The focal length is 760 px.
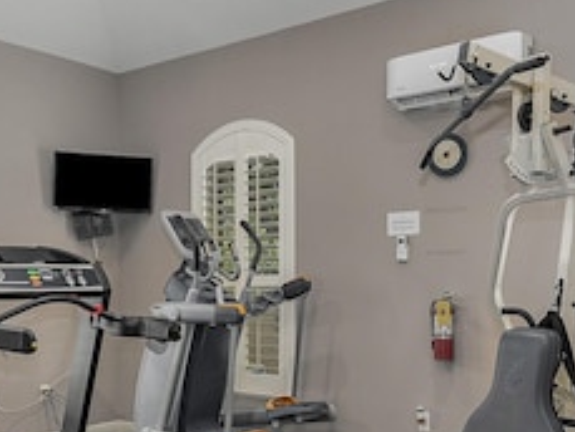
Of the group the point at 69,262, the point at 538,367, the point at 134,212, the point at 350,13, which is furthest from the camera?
the point at 134,212

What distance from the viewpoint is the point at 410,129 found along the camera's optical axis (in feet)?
15.4

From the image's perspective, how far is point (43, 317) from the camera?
5.61m

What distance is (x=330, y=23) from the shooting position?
5.13 metres

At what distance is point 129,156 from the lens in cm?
610

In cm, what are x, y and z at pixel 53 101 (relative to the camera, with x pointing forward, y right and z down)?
(595, -180, -86)

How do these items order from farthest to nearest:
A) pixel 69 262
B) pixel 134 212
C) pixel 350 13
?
pixel 134 212, pixel 350 13, pixel 69 262

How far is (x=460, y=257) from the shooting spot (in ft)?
14.5

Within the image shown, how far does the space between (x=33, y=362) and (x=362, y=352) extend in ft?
8.16

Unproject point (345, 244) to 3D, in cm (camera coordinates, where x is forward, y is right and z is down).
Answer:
(495, 37, 20)

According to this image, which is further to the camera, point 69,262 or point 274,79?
point 274,79

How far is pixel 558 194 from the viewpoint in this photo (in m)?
2.67

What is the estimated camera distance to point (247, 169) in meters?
5.51

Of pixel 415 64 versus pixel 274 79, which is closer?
pixel 415 64

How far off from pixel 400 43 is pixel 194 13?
5.12 ft

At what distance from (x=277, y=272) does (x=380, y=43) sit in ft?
5.41

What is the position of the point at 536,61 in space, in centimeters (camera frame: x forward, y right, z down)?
(246, 79, -48)

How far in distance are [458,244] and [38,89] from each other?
3.38 meters

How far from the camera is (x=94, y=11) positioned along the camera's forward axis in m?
5.68

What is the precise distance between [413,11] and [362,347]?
2.10m

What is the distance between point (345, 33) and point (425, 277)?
1.68m

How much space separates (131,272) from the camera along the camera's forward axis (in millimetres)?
6234

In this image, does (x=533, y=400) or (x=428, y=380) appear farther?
(x=428, y=380)
